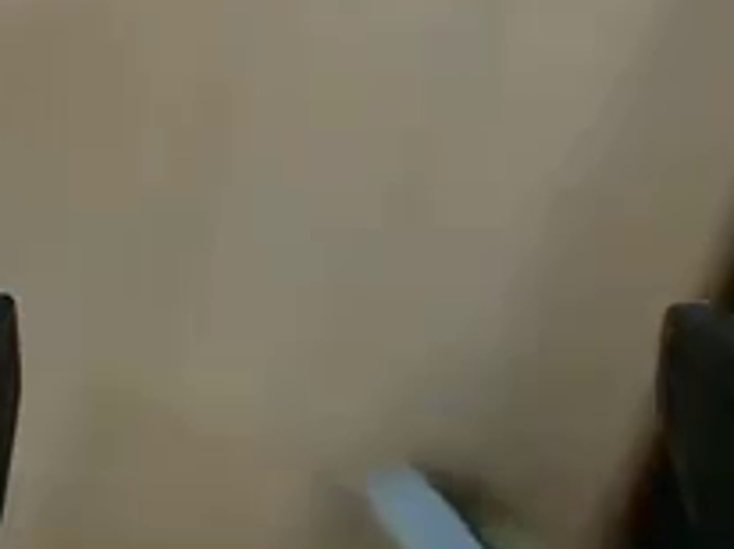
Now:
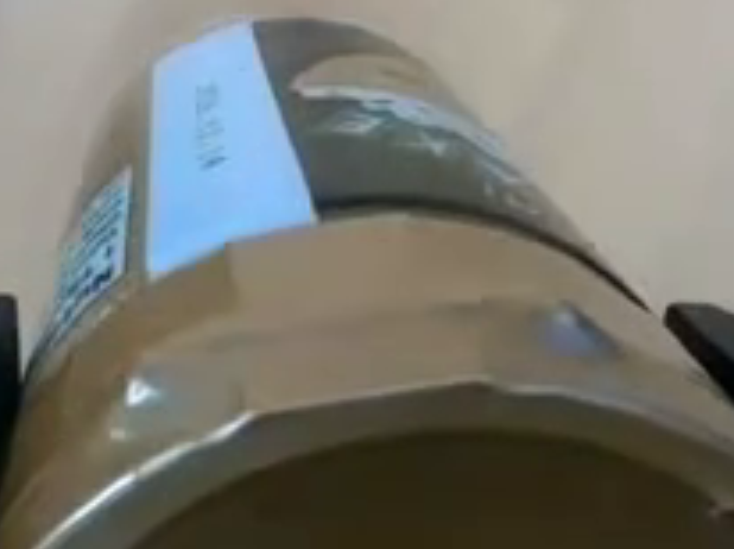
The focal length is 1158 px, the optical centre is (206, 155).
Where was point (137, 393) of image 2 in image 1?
moved
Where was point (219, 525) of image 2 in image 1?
moved
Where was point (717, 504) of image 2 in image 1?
on the gripper
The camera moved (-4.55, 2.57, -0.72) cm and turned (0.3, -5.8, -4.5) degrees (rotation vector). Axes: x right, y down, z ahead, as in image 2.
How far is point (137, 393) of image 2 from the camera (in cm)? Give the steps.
In image 1: it moved, so can't triangulate
Depth ≈ 7.0 cm
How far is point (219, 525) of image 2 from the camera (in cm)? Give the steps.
In image 1: it moved, so can't triangulate
Depth ≈ 6.6 cm
